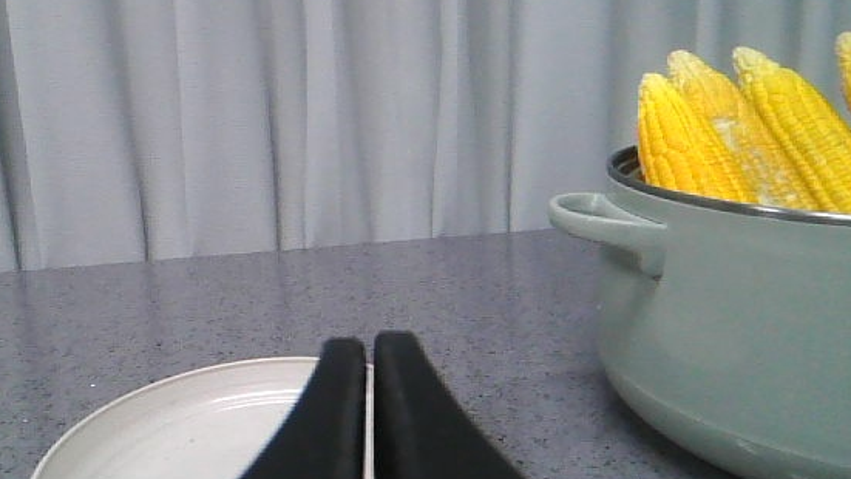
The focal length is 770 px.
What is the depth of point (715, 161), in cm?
39.7
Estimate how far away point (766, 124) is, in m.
0.454
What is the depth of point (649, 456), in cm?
37.8
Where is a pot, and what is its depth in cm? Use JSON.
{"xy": [739, 308], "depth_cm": 31.6}
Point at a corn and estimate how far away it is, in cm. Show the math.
Position in the image: (831, 158)
Opposite edges: (782, 147), (834, 111)
Apparent size = √((834 - 782)² + (147 - 111)²) = 63 px
Physical size ≈ 3.7 cm
Distance = focal length · physical size / apparent size = 770 · 3.7 / 63 = 45.2 cm
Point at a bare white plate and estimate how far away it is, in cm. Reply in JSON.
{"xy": [147, 462], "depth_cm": 37.6}
